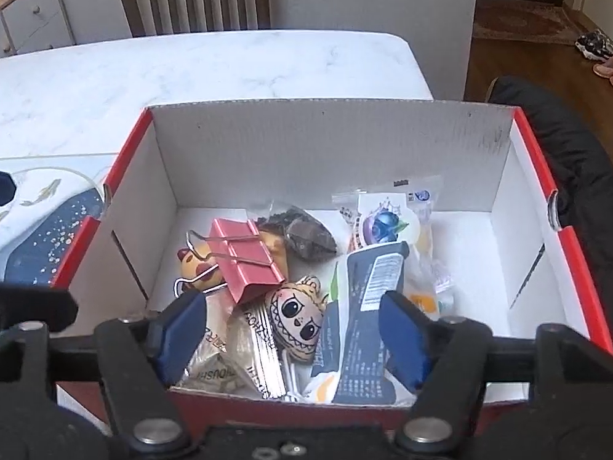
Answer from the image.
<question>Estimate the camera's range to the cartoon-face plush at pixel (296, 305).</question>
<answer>approximately 27.7 centimetres</answer>
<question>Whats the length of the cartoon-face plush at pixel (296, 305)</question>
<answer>approximately 5.2 centimetres</answer>
